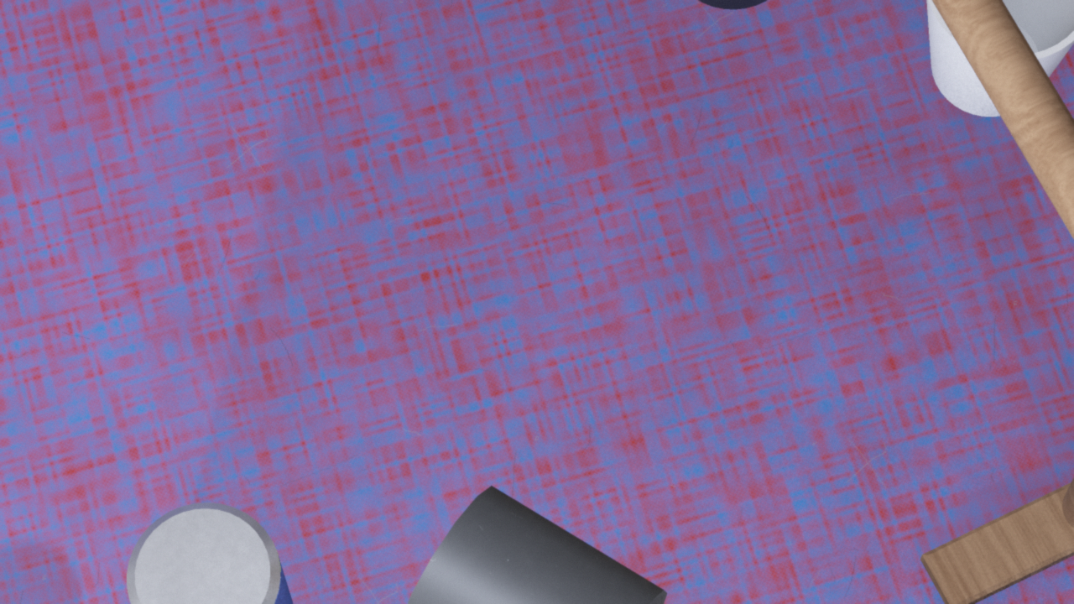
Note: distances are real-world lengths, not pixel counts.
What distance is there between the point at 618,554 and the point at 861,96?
0.264 m

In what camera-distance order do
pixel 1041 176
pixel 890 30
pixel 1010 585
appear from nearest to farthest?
pixel 1041 176 < pixel 1010 585 < pixel 890 30

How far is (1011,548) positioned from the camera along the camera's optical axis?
1481 mm

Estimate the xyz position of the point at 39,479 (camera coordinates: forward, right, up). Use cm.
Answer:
(151.0, -23.5, -8.4)

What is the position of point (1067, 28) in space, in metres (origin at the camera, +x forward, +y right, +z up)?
(1.406, 0.233, 0.120)

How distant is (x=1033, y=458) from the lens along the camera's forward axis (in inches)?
59.40

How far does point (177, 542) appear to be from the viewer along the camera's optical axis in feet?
4.500

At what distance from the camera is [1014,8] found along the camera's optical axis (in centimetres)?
144.9

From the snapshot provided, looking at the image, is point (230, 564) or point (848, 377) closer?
point (230, 564)

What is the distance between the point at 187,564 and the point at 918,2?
1.588ft

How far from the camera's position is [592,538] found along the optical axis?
149.7 centimetres

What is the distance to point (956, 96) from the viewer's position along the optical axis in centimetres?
143.4

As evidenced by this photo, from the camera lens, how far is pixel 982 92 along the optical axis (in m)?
1.412

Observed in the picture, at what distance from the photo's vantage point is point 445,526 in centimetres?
150.0

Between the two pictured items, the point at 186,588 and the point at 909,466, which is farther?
the point at 909,466

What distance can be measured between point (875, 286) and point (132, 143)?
14.54 inches

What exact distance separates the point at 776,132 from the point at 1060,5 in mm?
197

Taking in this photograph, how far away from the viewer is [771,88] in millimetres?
1577

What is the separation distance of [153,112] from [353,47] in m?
0.104

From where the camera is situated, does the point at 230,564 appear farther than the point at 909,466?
No

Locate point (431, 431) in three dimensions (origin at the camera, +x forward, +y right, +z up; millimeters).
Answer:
(1516, -50, -61)

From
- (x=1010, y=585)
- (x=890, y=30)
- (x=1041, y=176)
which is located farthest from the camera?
(x=890, y=30)

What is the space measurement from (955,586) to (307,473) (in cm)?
30.7
